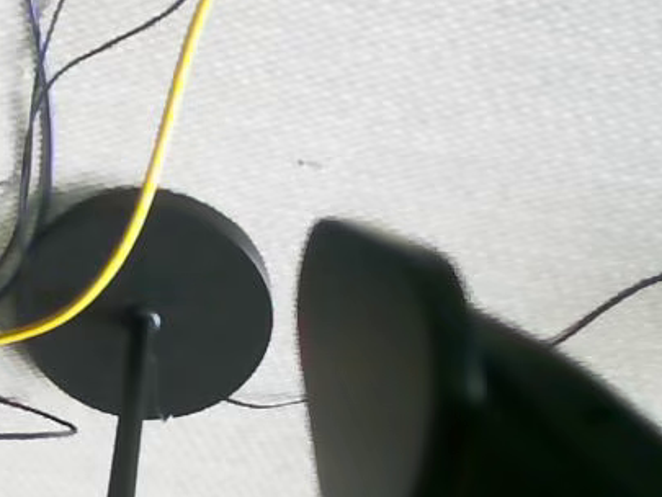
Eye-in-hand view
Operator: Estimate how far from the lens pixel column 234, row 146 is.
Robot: 69.9cm
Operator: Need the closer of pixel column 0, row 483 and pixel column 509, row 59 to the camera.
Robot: Pixel column 509, row 59
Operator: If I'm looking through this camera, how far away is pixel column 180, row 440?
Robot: 84.8cm
